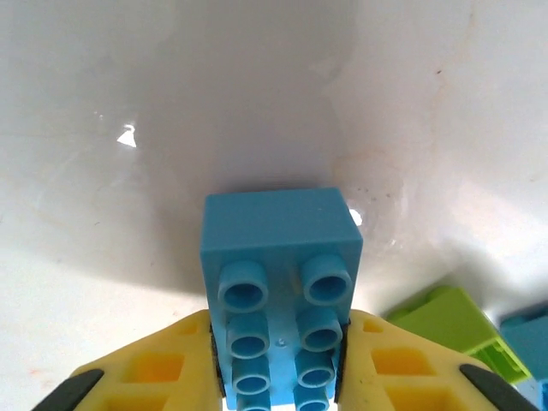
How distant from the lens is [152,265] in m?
0.09

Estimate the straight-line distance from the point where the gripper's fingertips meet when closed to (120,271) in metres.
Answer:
0.05

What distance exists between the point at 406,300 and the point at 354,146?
6.3cm

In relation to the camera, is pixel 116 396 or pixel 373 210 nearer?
pixel 116 396

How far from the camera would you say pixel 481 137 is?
3.26 inches

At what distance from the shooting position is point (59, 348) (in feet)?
0.36

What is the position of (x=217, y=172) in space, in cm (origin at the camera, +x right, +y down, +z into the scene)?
(-1.3, -0.8, 8.0)

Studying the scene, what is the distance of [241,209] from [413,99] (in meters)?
0.05

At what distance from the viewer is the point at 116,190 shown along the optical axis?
80 millimetres

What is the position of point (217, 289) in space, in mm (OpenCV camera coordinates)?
(-12, 18, 70)

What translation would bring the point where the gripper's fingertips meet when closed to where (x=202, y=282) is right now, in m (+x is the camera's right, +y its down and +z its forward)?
(-0.023, -0.012, 0.006)

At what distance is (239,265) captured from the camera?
0.215ft

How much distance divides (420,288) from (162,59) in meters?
0.10

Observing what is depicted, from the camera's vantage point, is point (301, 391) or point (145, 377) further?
point (301, 391)

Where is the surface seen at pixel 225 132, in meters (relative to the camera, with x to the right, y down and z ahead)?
(-0.011, -0.016, 0.075)

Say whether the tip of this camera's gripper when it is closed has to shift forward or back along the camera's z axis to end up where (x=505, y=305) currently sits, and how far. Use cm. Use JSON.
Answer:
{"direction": "forward", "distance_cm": 2.9}

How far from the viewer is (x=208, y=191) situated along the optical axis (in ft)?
0.27

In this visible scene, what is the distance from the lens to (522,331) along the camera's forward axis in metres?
0.12

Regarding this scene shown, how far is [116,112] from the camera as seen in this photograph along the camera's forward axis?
0.07 metres

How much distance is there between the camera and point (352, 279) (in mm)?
73

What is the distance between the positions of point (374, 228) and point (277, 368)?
0.05 meters

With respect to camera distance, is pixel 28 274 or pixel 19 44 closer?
pixel 19 44

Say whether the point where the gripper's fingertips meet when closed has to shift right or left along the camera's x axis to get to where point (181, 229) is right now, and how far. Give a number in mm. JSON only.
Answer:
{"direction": "left", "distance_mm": 26}

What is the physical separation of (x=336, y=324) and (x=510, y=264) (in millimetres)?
75

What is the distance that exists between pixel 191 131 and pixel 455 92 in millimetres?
60
